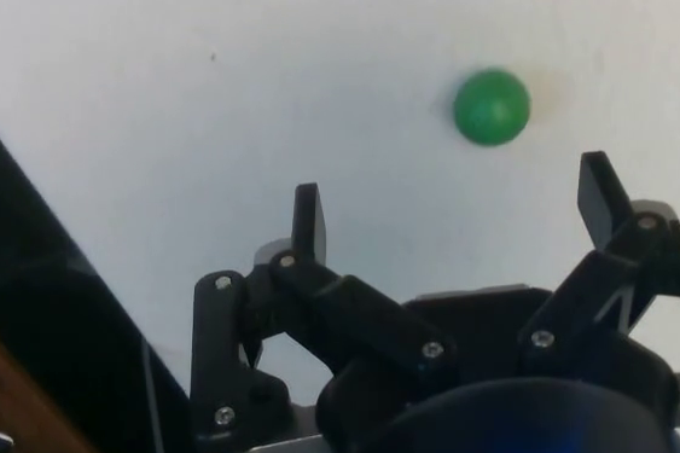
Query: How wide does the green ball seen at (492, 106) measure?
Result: 1.6 in
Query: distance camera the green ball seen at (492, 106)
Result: 16.2 in
